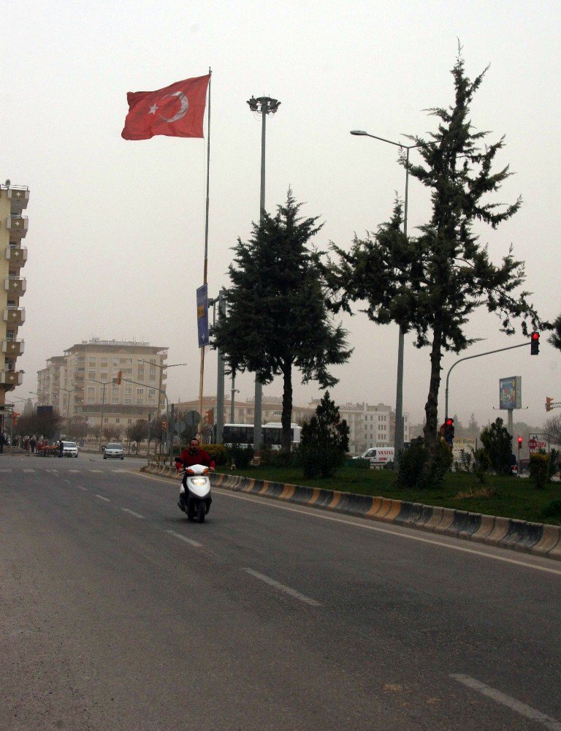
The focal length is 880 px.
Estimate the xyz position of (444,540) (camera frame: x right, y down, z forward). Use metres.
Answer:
(2.90, 3.09, 15.59)

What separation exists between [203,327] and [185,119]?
27.8 ft

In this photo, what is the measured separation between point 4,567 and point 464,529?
28.3 feet

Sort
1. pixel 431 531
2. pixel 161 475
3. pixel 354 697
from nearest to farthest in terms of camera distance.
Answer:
pixel 354 697 < pixel 431 531 < pixel 161 475

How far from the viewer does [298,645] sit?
6980mm

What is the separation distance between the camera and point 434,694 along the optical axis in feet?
18.6

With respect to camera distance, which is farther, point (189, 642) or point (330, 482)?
point (330, 482)

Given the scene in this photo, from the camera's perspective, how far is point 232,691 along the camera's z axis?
18.6ft

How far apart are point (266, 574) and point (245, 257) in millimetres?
29859

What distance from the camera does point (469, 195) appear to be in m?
24.5

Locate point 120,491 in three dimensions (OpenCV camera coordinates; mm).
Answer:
(-5001, 3948, 27625)

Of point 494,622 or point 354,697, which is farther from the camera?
point 494,622

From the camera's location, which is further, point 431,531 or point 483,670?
point 431,531

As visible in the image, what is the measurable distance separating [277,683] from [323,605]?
2.89 m

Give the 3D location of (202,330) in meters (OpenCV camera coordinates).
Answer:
(-3.28, -1.46, 37.16)

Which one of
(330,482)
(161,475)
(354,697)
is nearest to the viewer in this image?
(354,697)

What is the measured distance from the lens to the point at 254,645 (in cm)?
694

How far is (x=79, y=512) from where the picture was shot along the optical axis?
19469 millimetres

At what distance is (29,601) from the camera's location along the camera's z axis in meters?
8.73

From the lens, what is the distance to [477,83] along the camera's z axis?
2455cm

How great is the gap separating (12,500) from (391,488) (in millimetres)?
10009

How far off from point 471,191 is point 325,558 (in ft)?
49.3

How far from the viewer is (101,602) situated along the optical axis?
28.6ft
